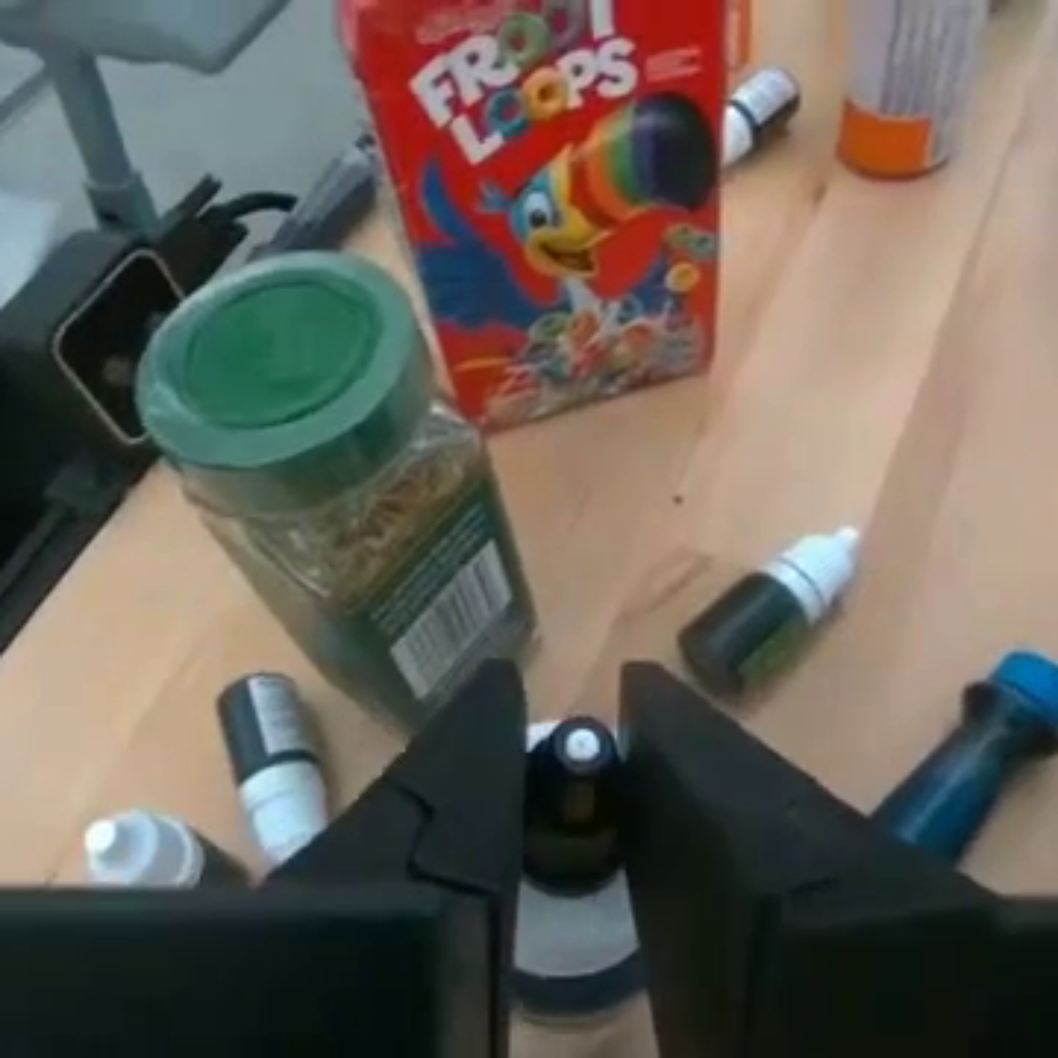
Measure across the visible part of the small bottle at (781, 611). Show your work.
Actual size ≈ 1.8 cm
Edges: (749, 574), (805, 639)
Apparent size = √((805 − 749)² + (639 − 574)²) = 86 px
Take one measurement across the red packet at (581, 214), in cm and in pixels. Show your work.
Actual size ≈ 7.4 cm
Edges: (404, 214), (715, 214)
Apparent size = 715 − 404 = 311 px
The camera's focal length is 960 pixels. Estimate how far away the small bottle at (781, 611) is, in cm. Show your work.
Depth = focal length × actual size ÷ apparent size = 960 × 1.8 ÷ 86 = 20.1 cm
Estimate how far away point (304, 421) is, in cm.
13.7
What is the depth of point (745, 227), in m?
0.295
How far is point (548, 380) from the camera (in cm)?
25.5
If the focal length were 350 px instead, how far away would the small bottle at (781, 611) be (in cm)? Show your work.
Depth = focal length × actual size ÷ apparent size = 350 × 1.8 ÷ 86 = 7.3 cm
